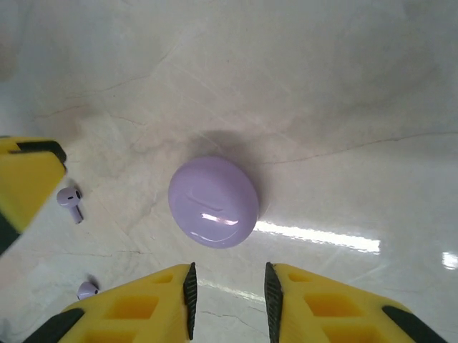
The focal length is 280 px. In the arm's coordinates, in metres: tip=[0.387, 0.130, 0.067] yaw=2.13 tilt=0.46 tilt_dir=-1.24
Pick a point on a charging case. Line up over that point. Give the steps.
Charging case: at (213, 202)
Going straight down, the gripper lands at: (279, 205)
Gap right in the picture ≈ -0.025 m
Gap up in the picture ≈ 0.006 m
Picture right, in the arm's axes = (cos(yaw), sin(yaw)) = (cos(2.13), sin(2.13)) = (-0.531, 0.848)
Picture up, in the arm's axes = (-sin(yaw), cos(yaw)) = (-0.848, -0.531)
Move = gap right × picture right + gap up × picture up = -0.025 × (-0.531, 0.848) + 0.006 × (-0.848, -0.531) = (0.008, -0.024) m
New position = tip + move = (0.387, 0.130) + (0.008, -0.024) = (0.395, 0.106) m
Distance to move = √(0.008² + (-0.024)²) = 0.025 m
Lined up already (within 0.02 m)? 0.025 ≥ 0.02, so no
